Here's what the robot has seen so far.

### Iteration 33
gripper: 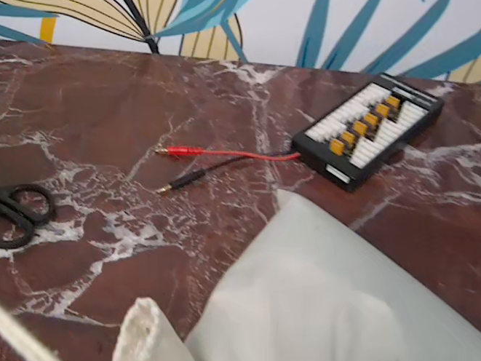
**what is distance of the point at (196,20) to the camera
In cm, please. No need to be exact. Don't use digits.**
fifty-eight centimetres

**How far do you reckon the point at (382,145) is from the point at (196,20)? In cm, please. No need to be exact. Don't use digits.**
twenty-five centimetres

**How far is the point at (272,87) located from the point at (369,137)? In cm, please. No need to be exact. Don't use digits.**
thirteen centimetres


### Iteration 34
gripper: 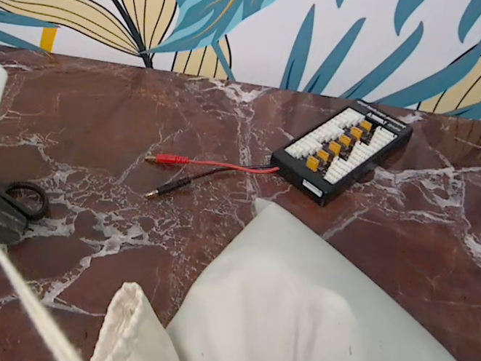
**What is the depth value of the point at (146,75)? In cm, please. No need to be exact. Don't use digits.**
sixty-two centimetres

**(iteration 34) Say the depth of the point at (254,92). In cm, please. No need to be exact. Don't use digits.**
sixty-two centimetres

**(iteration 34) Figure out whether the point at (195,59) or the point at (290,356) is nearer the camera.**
the point at (290,356)

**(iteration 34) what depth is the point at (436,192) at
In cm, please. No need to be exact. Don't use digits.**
fifty-four centimetres

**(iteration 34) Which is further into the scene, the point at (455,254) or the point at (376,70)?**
the point at (376,70)

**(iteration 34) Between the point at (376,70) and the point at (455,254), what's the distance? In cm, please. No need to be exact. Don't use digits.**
twenty-three centimetres

